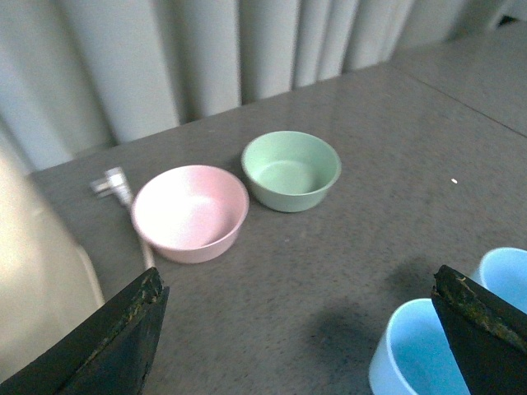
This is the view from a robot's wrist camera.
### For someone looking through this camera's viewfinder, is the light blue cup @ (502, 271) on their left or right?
right

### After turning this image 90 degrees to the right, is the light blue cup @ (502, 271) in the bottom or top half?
bottom

